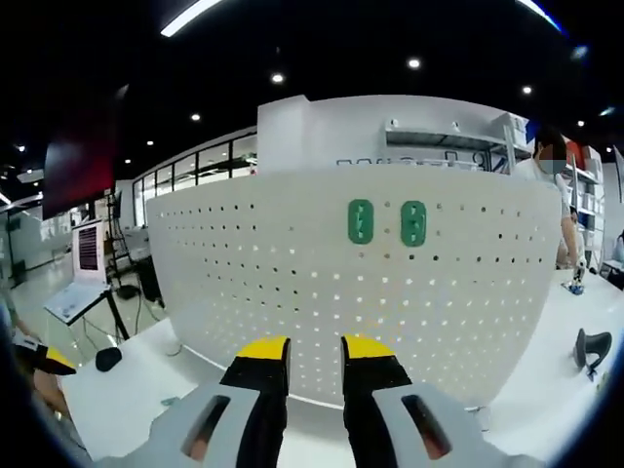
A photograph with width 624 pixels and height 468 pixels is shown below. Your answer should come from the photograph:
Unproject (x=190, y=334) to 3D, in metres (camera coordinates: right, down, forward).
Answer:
(-0.282, 0.214, 0.370)

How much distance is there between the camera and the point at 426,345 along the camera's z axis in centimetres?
20.1

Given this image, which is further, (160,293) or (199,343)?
(160,293)

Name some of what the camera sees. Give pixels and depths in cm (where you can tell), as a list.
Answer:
- tripod (118, 317)
- white pegboard (292, 283): 24.2 cm
- person (551, 166)

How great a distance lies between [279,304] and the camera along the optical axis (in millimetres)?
256

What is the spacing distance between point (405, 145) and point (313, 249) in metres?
2.550

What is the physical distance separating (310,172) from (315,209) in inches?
1.56

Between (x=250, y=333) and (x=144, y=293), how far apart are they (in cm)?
286.6

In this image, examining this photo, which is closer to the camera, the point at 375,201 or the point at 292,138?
the point at 375,201

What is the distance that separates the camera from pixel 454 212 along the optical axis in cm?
16.7

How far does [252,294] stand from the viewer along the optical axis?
269mm

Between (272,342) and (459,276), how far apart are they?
19.2cm

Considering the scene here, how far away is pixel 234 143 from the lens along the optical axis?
3.457 m

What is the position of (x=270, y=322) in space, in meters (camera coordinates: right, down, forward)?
(-0.063, 0.114, 0.269)

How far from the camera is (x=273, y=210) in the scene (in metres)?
0.231

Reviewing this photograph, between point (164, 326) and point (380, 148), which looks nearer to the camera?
point (164, 326)

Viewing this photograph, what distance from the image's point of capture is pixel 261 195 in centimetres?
23.2

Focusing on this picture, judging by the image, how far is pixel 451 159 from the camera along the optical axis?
6.738ft
